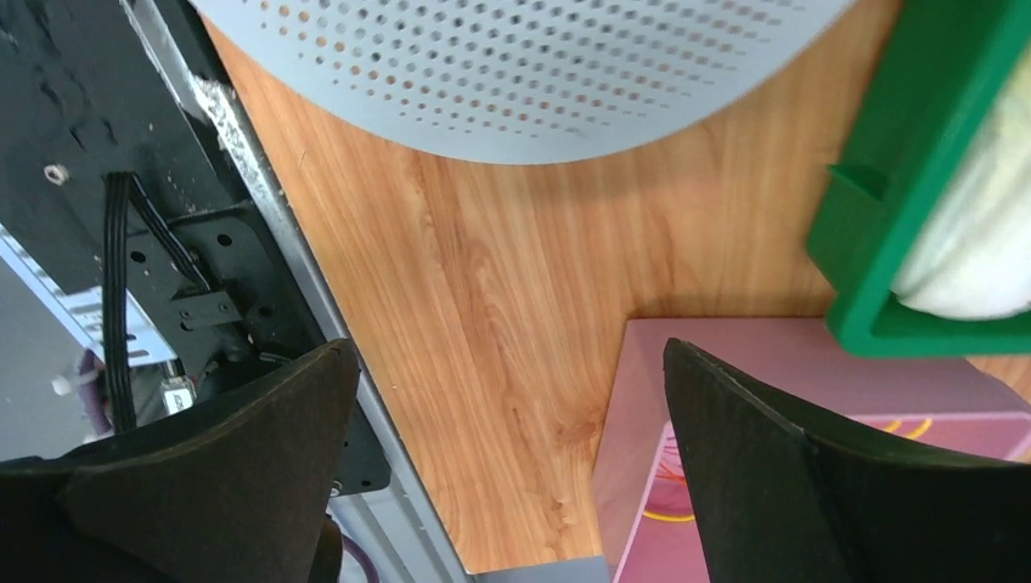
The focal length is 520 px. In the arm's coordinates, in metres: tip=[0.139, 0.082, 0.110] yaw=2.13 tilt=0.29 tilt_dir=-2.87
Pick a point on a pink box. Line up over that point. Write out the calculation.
Pink box: at (929, 400)
Going straight down, the gripper lands at: (479, 201)
Gap right in the image ≈ 0.193 m
Gap up in the image ≈ -0.071 m
Image right, in the arm's axes = (cos(yaw), sin(yaw)) = (cos(2.13), sin(2.13)) = (-0.531, 0.848)
Image up, in the arm's axes = (-sin(yaw), cos(yaw)) = (-0.848, -0.531)
Move = gap right × image right + gap up × image up = 0.193 × (-0.531, 0.848) + (-0.071) × (-0.848, -0.531) = (-0.042, 0.201) m
Goal = tip + move = (0.139, 0.082) + (-0.042, 0.201) = (0.097, 0.283) m
Length of the move = √((-0.042)² + 0.201²) = 0.205 m
Lined up to begin with (within 0.02 m)? 0.205 ≥ 0.02, so no
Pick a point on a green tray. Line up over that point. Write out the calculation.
Green tray: at (957, 43)
Going straight down, the gripper lands at: (479, 201)
Gap right in the image ≈ 0.149 m
Gap up in the image ≈ 0.071 m
Image right, in the arm's axes = (cos(yaw), sin(yaw)) = (cos(2.13), sin(2.13)) = (-0.531, 0.848)
Image up, in the arm's axes = (-sin(yaw), cos(yaw)) = (-0.848, -0.531)
Move = gap right × image right + gap up × image up = 0.149 × (-0.531, 0.848) + 0.071 × (-0.848, -0.531) = (-0.139, 0.089) m
Goal = tip + move = (0.139, 0.082) + (-0.139, 0.089) = (0.000, 0.171) m
Length of the move = √((-0.139)² + 0.089²) = 0.165 m
Lined up to begin with (within 0.02 m)? 0.165 ≥ 0.02, so no
